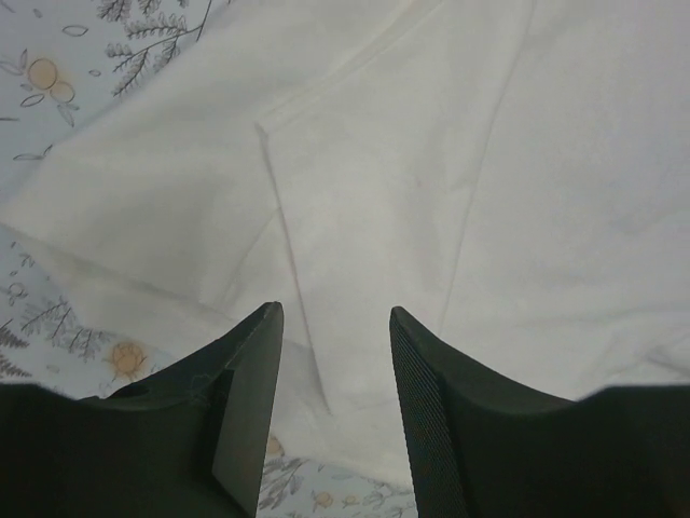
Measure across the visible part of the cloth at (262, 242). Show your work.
True span: about 38.4 cm
Edge pixels: (23, 242), (682, 242)
Span in pixels = 682 - 23 = 659 px
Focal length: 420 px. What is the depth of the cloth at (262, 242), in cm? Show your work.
Depth = focal length * true span / span in pixels = 420 * 38.4 / 659 = 24.5 cm
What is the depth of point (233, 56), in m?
0.20
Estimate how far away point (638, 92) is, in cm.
23.1
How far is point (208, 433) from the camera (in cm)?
6.9
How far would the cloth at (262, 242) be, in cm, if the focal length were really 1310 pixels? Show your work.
Depth = focal length * true span / span in pixels = 1310 * 38.4 / 659 = 76.3 cm
